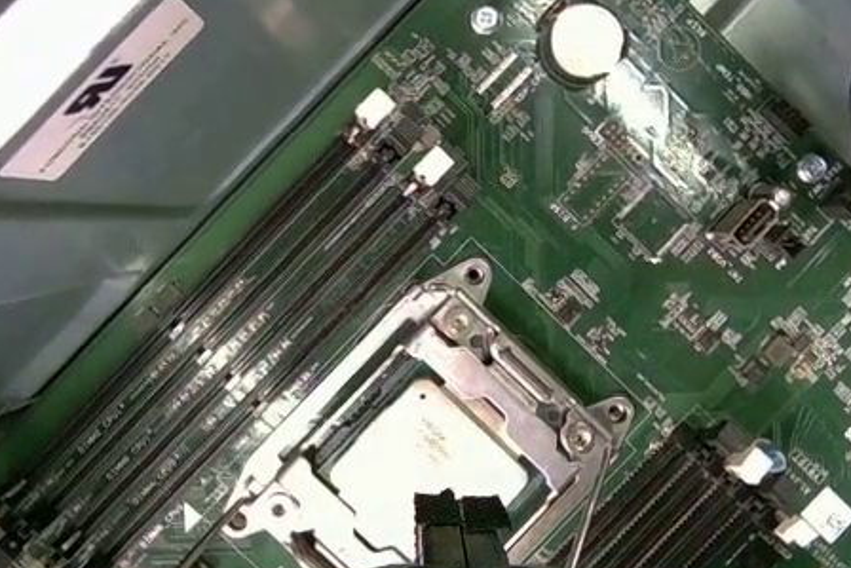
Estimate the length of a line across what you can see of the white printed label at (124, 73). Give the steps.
Actual span ~ 3.0 cm
Edge pixels: (24, 179), (189, 6)
Span in pixels = sqrt((189 - 24)**2 + (179 - 6)**2) = 239 px
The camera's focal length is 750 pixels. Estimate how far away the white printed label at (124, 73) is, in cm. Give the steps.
Distance from the camera = focal length * actual span / span in pixels = 750 * 3.0 / 239 = 9.4 cm
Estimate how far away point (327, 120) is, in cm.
20.3
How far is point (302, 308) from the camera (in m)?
0.20
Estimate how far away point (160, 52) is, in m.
0.10
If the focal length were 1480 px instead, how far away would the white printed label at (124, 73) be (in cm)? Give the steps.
Distance from the camera = focal length * actual span / span in pixels = 1480 * 3.0 / 239 = 18.6 cm
